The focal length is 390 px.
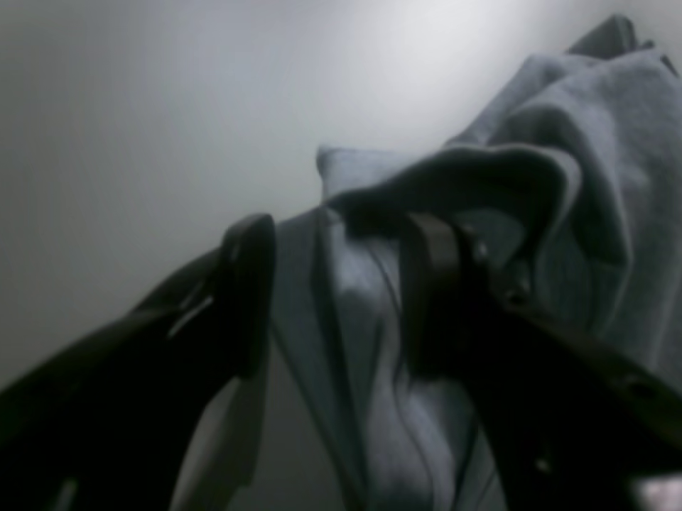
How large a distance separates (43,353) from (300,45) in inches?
6.28

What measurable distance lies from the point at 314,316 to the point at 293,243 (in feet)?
0.095

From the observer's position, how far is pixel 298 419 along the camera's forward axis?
0.145 meters

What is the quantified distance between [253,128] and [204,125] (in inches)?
0.77

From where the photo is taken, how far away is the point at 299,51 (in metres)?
0.175

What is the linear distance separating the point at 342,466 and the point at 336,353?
0.144 ft

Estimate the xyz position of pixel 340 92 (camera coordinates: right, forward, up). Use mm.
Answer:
(0, 177, 74)

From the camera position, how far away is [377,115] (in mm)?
180

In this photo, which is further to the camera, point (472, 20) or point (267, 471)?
point (472, 20)

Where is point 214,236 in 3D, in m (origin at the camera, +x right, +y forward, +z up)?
(-0.050, 0.154, 0.007)

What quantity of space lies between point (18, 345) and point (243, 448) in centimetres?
8.5

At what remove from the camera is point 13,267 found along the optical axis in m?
0.137

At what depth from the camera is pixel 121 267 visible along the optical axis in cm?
14.5

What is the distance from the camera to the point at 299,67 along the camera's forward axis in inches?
6.83

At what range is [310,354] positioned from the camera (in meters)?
0.146

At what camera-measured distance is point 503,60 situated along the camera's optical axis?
0.665 ft

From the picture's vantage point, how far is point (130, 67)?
6.13 inches

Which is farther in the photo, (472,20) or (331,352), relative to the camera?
(472,20)

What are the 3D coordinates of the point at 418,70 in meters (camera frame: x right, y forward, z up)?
(0.038, 0.189, 0.090)

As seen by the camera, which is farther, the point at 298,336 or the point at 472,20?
the point at 472,20

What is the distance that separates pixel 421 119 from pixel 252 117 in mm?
79
